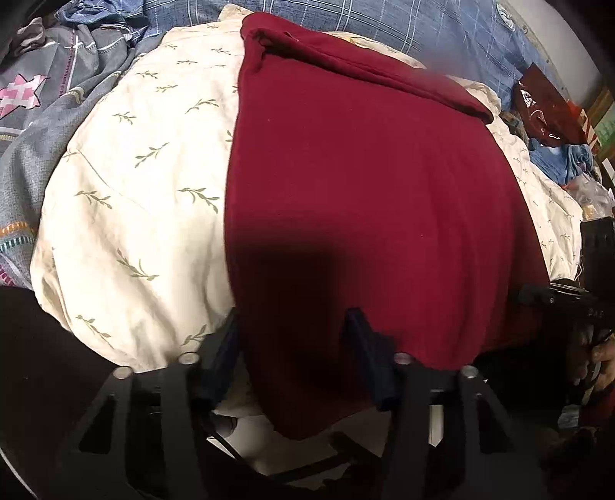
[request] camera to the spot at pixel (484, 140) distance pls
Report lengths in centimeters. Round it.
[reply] 23
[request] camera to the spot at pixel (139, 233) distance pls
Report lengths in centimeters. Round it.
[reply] 11
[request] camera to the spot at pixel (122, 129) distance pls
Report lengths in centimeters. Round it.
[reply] 12
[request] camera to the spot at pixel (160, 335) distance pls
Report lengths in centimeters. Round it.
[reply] 10
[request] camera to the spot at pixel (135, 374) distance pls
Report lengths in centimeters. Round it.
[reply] 6
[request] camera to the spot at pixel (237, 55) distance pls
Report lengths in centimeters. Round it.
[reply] 19
